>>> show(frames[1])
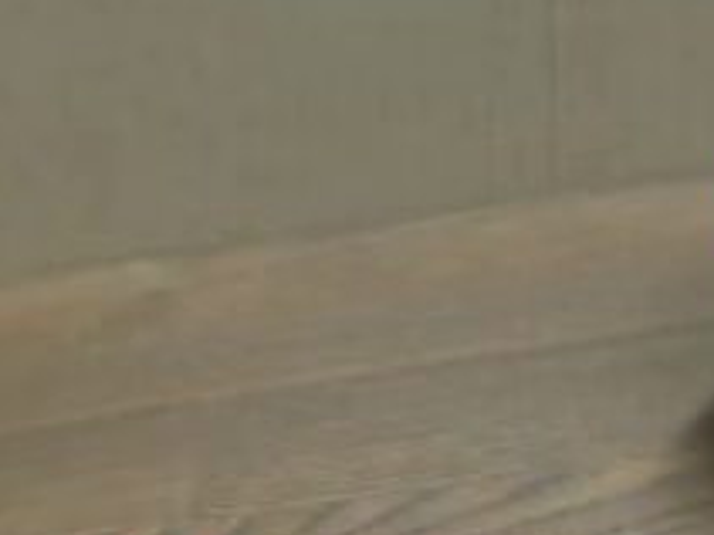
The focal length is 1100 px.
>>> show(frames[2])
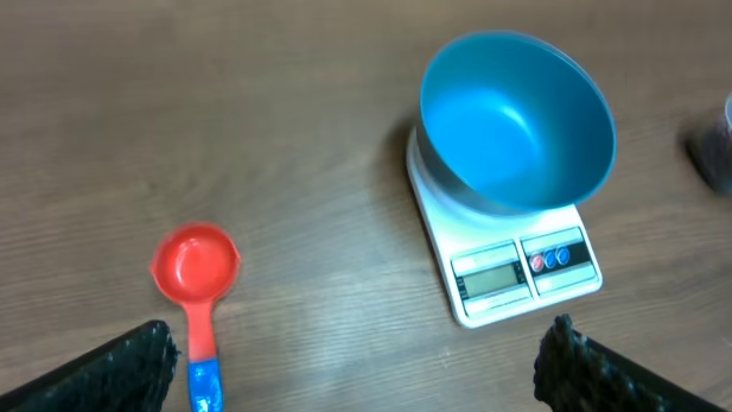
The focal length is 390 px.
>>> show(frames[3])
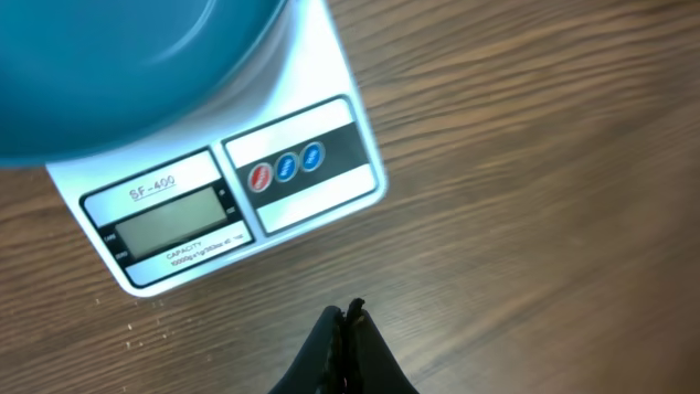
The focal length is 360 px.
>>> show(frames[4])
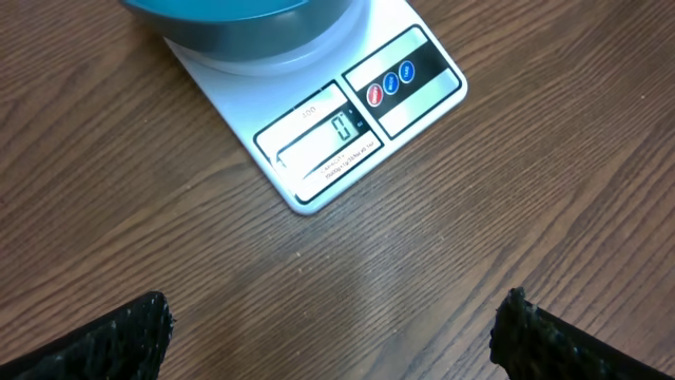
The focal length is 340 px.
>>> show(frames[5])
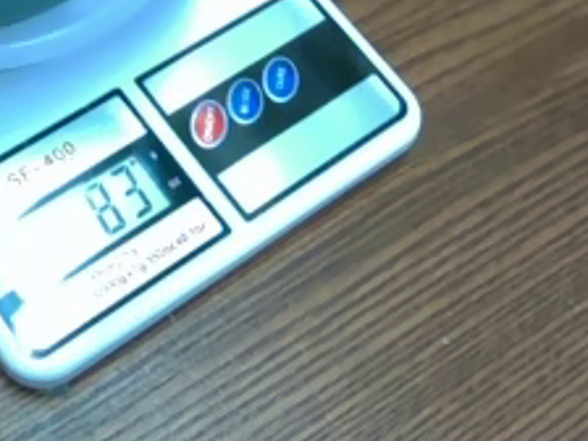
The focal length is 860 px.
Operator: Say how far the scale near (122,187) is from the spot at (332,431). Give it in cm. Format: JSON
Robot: {"result_cm": 8.9}
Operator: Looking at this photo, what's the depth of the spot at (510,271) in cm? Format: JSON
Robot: {"result_cm": 27.8}
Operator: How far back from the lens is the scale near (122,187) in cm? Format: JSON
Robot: {"result_cm": 24.1}
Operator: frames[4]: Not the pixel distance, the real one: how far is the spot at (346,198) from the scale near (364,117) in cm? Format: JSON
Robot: {"result_cm": 5.6}
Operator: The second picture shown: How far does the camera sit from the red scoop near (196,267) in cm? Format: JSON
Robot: {"result_cm": 32.0}
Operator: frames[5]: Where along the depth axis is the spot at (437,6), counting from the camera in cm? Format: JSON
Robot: {"result_cm": 32.3}
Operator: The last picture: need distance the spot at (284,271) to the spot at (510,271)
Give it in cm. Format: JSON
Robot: {"result_cm": 6.9}
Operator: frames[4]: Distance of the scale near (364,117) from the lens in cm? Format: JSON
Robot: {"result_cm": 22.8}
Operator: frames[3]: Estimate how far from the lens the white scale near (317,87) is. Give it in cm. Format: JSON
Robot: {"result_cm": 17.9}
